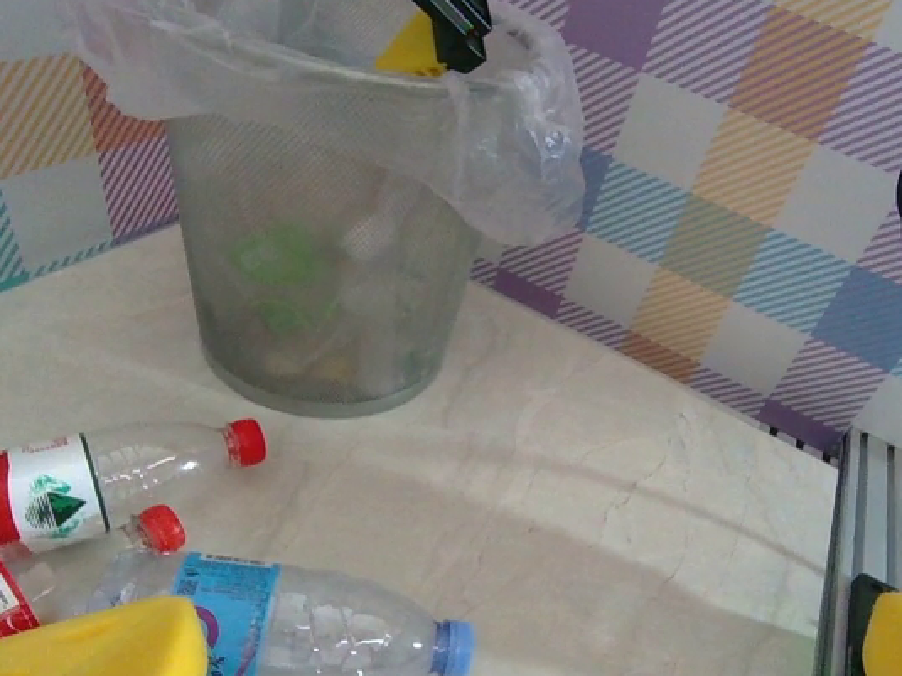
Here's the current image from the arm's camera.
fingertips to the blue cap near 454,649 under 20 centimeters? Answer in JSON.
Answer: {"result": false}
